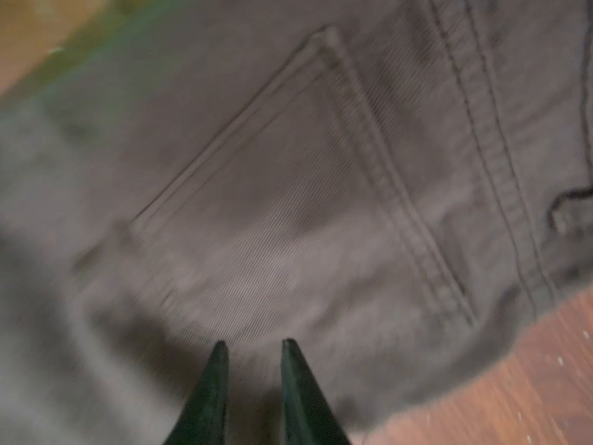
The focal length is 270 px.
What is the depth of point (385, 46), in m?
0.105
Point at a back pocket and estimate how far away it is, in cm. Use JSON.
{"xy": [285, 233], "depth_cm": 13.2}
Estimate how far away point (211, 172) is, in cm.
12.8
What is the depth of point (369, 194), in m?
0.121
